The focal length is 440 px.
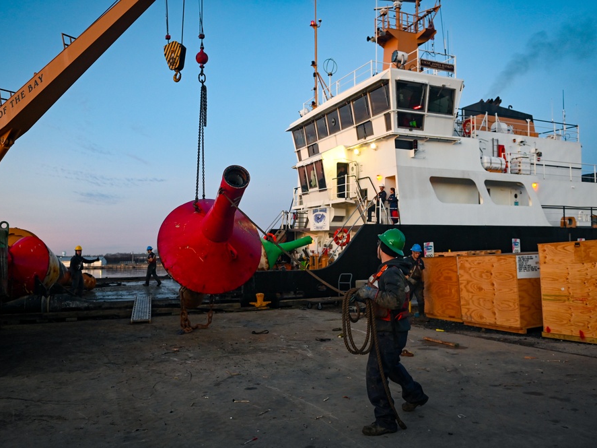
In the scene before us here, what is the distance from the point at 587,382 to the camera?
16.3 feet

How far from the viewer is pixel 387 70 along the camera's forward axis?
1412 centimetres

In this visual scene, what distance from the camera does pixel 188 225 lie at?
664 cm

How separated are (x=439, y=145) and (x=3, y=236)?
12596 mm

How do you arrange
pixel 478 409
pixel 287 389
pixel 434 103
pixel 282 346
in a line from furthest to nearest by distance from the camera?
pixel 434 103
pixel 282 346
pixel 287 389
pixel 478 409

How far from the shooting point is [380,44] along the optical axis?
18635 millimetres

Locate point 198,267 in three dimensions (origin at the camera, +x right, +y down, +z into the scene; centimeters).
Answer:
(-147, 65, 645)

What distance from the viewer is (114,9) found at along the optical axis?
396 inches

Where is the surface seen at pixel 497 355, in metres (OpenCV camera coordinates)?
(2.97, 1.96, 6.50)

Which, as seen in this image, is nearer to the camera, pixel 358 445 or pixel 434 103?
pixel 358 445

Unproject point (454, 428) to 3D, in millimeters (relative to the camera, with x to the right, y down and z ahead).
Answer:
(1364, 1782, 3804)

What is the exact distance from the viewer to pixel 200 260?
6431 mm

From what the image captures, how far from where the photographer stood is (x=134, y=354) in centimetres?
689

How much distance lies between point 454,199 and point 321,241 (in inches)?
196

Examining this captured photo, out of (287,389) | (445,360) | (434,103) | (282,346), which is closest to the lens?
(287,389)

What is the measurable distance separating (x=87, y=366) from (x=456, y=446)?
4.99 m

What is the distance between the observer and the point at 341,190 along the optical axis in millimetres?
15592

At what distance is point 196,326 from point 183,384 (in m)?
3.77

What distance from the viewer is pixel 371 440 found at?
363 cm

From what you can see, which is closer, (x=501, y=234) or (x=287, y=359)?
(x=287, y=359)

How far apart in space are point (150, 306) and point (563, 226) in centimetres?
1488

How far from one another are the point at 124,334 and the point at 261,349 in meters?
3.13
